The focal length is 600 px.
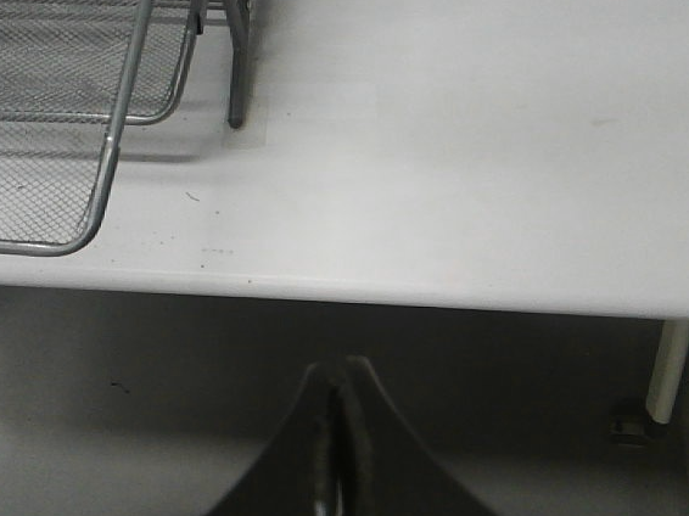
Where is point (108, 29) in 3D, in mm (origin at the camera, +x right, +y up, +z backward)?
(-170, 165, -429)

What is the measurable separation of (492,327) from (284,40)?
67.2 centimetres

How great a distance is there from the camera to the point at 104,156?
0.27 m

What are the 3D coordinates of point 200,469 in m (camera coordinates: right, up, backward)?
(-0.248, -0.363, -1.040)

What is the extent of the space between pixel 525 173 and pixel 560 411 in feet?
2.39

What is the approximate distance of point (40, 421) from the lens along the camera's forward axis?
43.04 inches

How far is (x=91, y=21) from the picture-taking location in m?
0.43

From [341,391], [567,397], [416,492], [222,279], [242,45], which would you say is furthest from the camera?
[567,397]

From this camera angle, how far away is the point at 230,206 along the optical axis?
389 mm

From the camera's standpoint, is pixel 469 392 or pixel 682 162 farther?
pixel 469 392

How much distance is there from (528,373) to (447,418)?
0.16 m

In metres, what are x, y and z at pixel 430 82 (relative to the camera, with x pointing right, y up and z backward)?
(0.059, 0.122, -0.415)

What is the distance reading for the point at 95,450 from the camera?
1067mm

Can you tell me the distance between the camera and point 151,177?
39.9 cm

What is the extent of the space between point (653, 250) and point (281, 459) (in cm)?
34.7

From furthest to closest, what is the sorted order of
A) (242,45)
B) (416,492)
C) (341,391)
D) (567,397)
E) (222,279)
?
(567,397) → (242,45) → (222,279) → (341,391) → (416,492)

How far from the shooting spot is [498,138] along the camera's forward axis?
15.65 inches

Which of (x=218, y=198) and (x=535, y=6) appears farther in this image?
(x=535, y=6)

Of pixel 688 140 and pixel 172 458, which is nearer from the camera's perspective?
pixel 688 140

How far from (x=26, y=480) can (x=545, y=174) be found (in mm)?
1061

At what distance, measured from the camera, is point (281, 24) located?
1.437ft

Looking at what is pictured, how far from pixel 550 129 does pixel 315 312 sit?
65.5 centimetres

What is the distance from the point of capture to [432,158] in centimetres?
39.5
